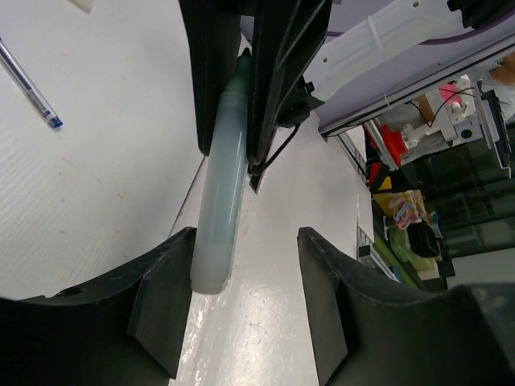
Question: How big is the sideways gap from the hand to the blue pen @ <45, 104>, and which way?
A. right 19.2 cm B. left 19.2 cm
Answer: B.

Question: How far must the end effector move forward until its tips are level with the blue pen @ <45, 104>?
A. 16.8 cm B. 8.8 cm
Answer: A.

